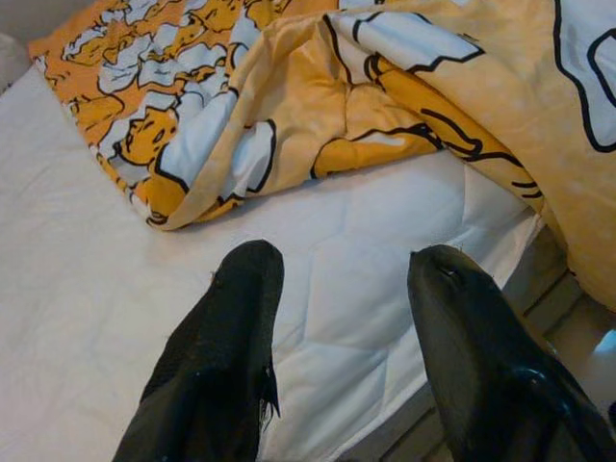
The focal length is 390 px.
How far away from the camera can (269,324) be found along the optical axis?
0.296 ft

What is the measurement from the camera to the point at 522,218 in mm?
392

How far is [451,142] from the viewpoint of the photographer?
0.373 metres

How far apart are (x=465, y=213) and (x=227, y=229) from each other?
24.9 cm

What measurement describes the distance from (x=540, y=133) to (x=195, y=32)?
25.40 inches

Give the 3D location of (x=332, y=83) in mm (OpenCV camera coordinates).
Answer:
(24, -166, 438)

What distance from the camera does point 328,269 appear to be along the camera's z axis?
1.243 ft

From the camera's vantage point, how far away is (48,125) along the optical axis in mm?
782

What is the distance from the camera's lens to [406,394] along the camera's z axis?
384 mm

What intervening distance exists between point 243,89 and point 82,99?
0.529 m

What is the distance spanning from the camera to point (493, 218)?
0.385m

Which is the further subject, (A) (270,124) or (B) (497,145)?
(A) (270,124)

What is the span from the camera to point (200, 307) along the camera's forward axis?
0.243 feet

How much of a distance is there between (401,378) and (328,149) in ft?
0.784

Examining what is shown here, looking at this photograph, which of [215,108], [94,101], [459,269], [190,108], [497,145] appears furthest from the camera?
[94,101]

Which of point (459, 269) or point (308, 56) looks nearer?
point (459, 269)

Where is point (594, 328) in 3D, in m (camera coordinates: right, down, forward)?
(0.595, 0.204, 0.819)

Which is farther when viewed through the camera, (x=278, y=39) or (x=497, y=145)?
(x=278, y=39)

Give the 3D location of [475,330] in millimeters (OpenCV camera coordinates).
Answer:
(28, 17, 67)

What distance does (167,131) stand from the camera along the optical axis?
0.572 m

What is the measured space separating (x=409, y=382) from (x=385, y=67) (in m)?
0.309

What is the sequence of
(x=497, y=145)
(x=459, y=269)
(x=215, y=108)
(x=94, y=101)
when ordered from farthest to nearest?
(x=94, y=101) → (x=215, y=108) → (x=497, y=145) → (x=459, y=269)

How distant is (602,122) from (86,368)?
544 millimetres
